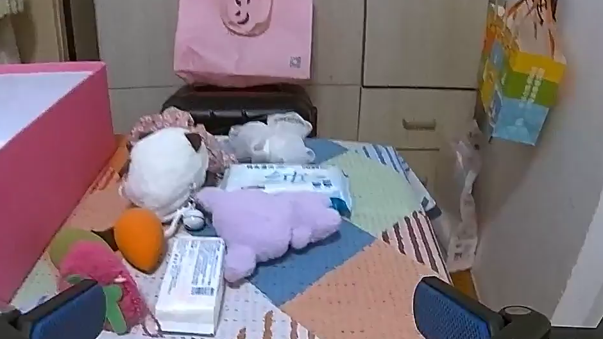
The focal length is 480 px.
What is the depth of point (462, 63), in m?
1.219
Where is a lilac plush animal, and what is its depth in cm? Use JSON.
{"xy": [259, 223], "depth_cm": 37.4}
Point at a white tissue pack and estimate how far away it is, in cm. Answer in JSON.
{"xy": [288, 180], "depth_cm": 46.2}
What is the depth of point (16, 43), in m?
1.323
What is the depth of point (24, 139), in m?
0.352
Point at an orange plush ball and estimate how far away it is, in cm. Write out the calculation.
Location: (138, 229)
Opposite edges: (134, 207), (145, 272)
Size in pixels = √((145 - 134)² + (272 - 207)²) = 66 px
Actual size ≈ 5.3 cm
Depth = focal length · actual size / size in pixels = 480 · 5.3 / 66 = 38.5 cm
